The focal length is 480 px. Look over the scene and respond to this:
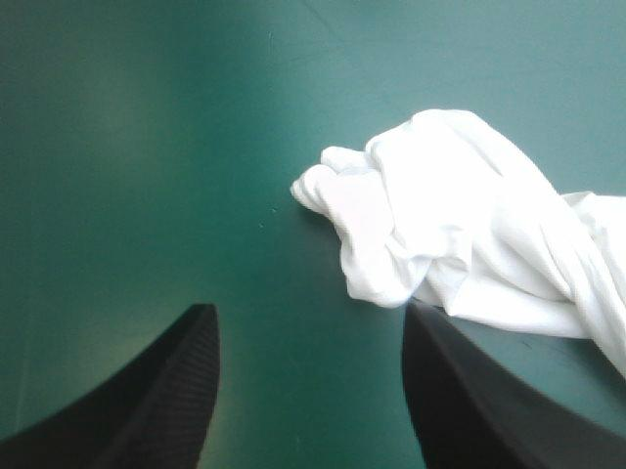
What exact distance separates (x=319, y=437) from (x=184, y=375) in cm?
22.7

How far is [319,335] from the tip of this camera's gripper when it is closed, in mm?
189

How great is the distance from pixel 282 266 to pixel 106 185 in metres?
0.14

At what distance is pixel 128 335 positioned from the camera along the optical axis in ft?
1.04

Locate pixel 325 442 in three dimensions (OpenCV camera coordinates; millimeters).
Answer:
(10, 138, 291)

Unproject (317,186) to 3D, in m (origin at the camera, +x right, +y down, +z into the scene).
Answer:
(0.005, -0.014, 0.285)

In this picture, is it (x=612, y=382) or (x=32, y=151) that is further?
(x=32, y=151)

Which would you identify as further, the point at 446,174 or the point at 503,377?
the point at 446,174

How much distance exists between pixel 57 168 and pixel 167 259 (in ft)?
0.35

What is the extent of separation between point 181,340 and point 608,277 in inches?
9.91

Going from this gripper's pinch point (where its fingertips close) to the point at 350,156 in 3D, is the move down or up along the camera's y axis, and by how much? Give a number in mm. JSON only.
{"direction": "up", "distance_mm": 66}

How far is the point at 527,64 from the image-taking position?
0.32 metres

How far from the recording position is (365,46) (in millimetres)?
338

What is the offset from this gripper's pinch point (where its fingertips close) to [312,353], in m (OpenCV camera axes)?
(0.000, 0.057, 0.181)

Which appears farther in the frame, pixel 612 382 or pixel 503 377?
pixel 612 382

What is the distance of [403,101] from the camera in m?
0.33

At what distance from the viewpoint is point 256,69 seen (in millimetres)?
344

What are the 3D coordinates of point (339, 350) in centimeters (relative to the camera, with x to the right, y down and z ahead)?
(1.9, 8.7, 30.0)

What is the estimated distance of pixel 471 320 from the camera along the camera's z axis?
11.61 inches

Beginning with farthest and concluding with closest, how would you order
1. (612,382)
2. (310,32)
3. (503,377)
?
(310,32) > (612,382) > (503,377)

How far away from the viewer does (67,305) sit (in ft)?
1.06

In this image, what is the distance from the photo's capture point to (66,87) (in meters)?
0.36

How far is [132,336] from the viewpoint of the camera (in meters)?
0.32

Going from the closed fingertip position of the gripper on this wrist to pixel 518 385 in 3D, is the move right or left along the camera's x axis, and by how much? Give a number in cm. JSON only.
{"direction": "right", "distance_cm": 3.3}

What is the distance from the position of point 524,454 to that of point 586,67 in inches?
12.76

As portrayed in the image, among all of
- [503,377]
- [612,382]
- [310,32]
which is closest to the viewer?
[503,377]

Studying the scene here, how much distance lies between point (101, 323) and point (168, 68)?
183mm
